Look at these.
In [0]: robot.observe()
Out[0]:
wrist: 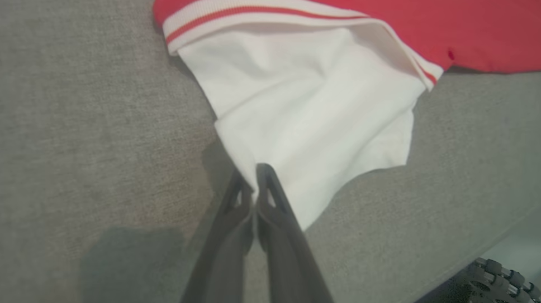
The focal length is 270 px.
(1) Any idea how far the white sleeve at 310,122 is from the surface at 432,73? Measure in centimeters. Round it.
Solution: 9
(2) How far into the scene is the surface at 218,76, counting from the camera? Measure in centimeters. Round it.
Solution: 12
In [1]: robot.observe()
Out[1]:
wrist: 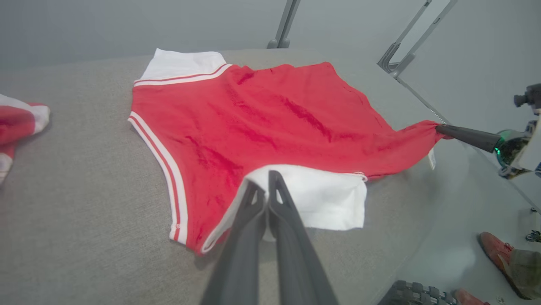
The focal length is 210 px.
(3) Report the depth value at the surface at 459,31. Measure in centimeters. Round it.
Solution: 100
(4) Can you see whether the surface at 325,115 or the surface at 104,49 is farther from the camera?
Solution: surface at 104,49
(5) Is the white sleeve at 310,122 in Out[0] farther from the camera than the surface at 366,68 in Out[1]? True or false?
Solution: False
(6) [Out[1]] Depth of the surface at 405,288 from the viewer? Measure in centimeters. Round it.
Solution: 47
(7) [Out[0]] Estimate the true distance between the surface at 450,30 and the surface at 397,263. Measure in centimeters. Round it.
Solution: 16
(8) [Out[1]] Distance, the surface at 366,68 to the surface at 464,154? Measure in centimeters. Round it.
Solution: 33
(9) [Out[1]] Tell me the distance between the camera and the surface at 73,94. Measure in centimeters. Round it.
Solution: 25
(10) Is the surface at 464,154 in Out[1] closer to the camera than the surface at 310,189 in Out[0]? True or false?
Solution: False
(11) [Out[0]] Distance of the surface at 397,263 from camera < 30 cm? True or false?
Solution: True
